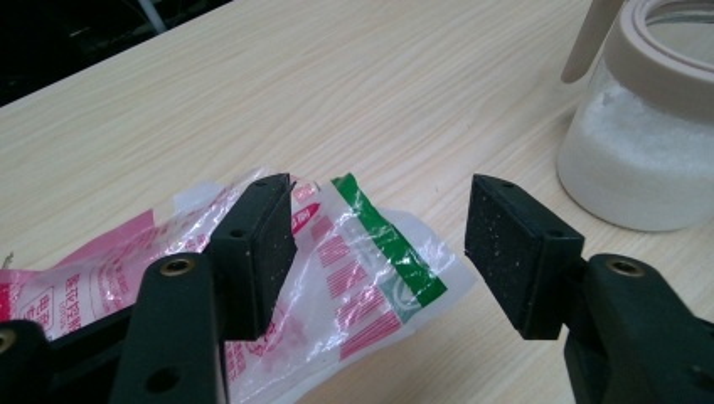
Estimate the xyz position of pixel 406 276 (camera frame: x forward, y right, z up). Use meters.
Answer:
(0.148, 0.020, -0.030)

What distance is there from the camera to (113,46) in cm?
169.2

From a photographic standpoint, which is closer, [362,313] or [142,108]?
[362,313]

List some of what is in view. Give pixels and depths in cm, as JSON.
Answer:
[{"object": "bag", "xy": [337, 278], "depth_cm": 15.2}]

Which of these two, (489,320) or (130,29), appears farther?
(130,29)

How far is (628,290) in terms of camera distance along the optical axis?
0.063 m

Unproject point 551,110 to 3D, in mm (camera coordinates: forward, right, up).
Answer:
(252, 135, 64)

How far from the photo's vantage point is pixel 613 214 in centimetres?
18.9

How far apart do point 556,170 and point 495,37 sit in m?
0.151

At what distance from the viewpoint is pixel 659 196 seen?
168mm

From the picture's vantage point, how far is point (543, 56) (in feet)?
0.943

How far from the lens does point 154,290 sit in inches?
2.56

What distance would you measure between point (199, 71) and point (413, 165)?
0.238m

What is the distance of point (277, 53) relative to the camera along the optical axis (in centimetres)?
34.7

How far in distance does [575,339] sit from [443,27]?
12.70 inches

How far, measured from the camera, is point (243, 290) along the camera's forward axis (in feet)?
0.256

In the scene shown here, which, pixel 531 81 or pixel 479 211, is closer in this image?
pixel 479 211

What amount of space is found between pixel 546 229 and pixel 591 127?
134 millimetres
